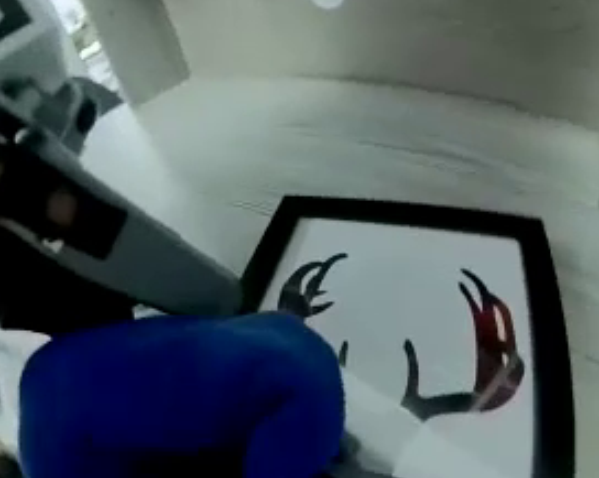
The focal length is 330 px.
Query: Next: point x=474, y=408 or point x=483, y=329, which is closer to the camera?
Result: Point x=474, y=408.
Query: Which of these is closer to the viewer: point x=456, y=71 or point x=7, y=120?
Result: Point x=7, y=120 is closer.
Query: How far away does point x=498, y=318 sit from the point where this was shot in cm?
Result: I'd say 13.8 cm.
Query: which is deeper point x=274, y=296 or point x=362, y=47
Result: Probably point x=362, y=47.
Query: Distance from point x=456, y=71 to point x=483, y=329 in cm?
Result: That's roughly 29.4 cm.
